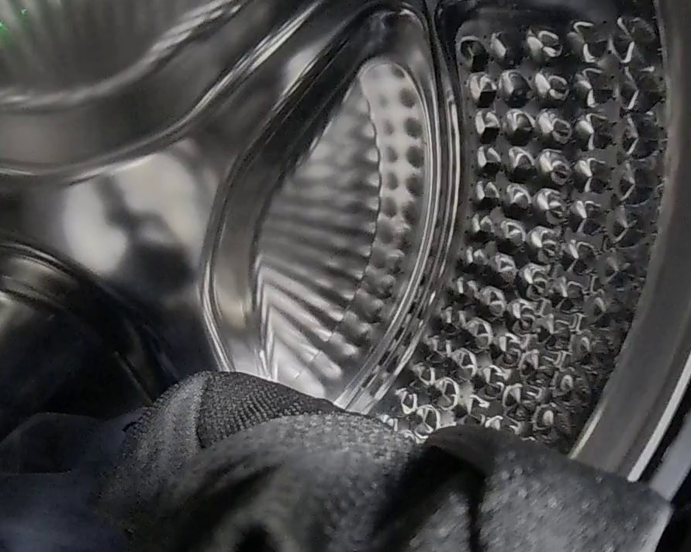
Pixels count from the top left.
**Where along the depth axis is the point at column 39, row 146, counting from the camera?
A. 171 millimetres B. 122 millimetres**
A. 171 millimetres

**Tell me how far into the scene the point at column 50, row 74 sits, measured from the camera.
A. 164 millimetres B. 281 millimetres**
A. 164 millimetres

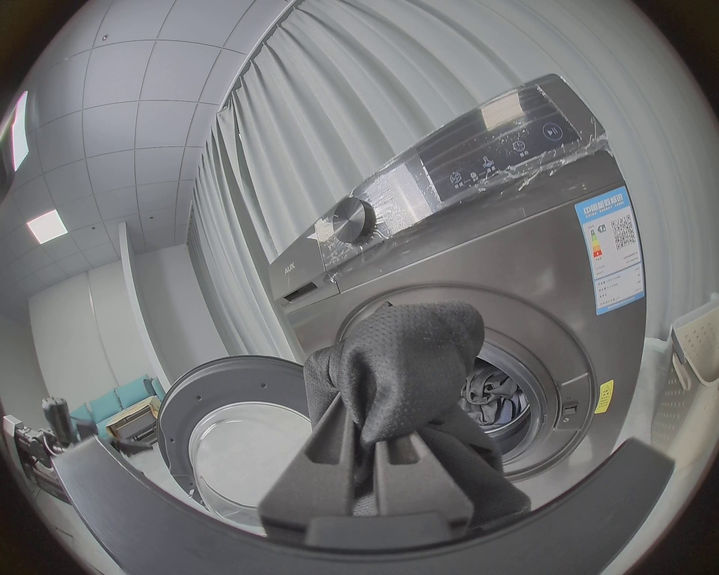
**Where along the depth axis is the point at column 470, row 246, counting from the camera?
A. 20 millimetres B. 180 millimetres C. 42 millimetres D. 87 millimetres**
B. 180 millimetres

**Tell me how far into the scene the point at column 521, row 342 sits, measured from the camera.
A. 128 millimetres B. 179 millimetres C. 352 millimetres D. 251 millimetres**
B. 179 millimetres

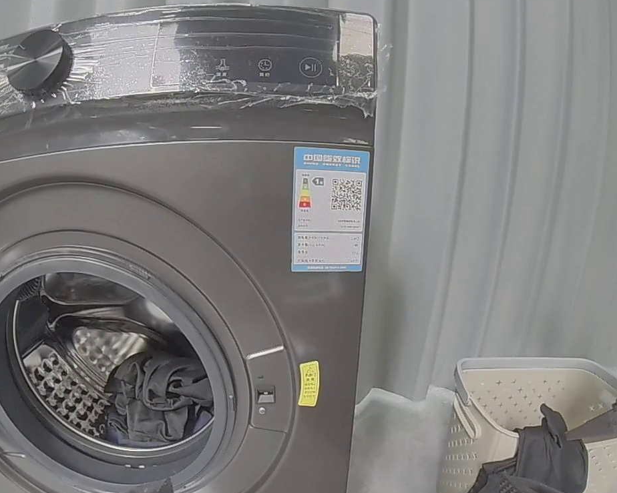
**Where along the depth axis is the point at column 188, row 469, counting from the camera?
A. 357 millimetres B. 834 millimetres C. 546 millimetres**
A. 357 millimetres

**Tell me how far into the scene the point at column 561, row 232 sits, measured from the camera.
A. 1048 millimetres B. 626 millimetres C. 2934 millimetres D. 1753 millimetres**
A. 1048 millimetres

